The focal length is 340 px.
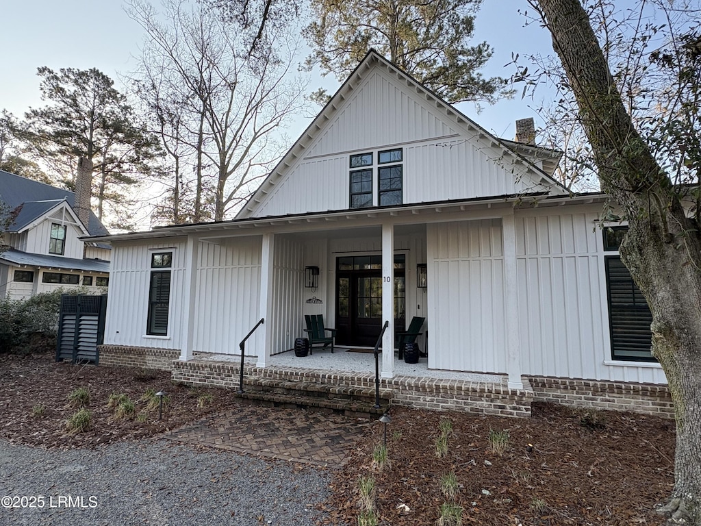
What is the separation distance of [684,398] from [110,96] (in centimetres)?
2549

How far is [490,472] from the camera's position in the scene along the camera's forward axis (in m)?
3.34

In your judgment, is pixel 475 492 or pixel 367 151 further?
pixel 367 151

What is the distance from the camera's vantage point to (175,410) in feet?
17.8

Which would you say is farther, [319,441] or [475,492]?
[319,441]

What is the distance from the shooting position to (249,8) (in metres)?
7.27

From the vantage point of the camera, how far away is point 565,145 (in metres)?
3.91

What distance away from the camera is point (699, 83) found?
107 inches

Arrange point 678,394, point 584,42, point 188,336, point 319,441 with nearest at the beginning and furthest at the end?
point 678,394 < point 584,42 < point 319,441 < point 188,336

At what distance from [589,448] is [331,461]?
9.64 feet

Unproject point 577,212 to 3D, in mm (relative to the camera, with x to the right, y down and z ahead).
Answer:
(3591, -796, 5395)

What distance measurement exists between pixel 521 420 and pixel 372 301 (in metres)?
4.30

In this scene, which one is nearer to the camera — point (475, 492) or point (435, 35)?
point (475, 492)

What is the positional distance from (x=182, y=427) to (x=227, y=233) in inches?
142

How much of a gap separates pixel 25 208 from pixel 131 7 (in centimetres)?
1069

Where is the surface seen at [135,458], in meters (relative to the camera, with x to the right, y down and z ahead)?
(-2.42, 2.20, 3.84)

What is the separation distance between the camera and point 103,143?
62.8 feet

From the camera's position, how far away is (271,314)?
22.9 feet

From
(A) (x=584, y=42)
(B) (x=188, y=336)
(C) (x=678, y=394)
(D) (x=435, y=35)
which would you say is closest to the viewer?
(C) (x=678, y=394)

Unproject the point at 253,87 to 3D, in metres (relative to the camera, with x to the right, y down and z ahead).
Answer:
(-4.52, -8.20, 15.91)

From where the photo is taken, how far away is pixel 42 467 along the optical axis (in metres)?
3.66

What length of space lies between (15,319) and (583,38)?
48.2 feet

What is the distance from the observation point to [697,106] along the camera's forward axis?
8.43ft
